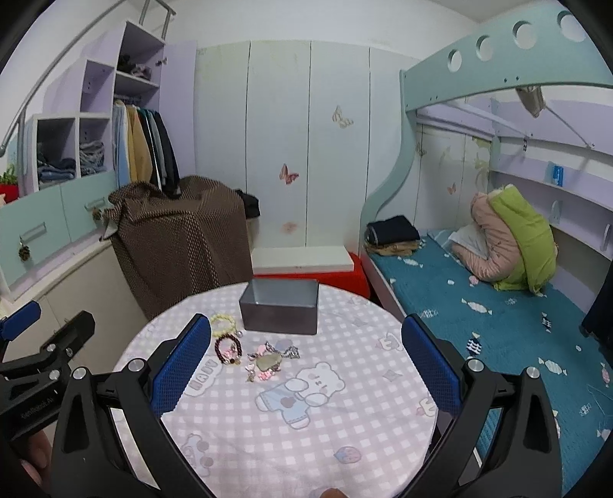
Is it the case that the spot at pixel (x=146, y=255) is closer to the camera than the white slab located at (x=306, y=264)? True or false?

true

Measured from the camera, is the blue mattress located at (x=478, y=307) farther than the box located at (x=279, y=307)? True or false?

true

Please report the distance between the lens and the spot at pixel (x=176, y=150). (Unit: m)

roughly 1.255 m

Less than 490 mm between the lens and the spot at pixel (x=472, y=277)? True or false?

false

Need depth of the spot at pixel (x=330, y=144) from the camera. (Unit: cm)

roughly 139.0 cm

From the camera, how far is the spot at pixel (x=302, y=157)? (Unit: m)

roughly 1.414 m

